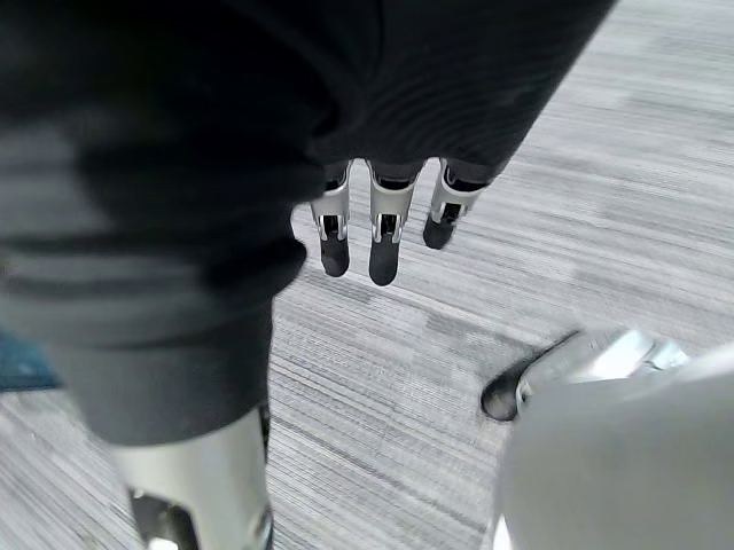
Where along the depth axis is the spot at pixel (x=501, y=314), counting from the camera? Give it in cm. That's 53.5 cm.
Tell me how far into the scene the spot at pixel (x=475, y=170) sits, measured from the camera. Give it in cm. Looks like 10.7 cm.
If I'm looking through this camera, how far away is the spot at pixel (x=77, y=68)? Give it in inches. The camera is 1.5 in from the spot at pixel (x=77, y=68).
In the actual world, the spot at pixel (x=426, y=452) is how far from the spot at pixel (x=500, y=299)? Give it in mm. approx 259 mm
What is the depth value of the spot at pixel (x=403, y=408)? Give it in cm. Looks like 54.2 cm.
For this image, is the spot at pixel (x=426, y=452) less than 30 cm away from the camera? no
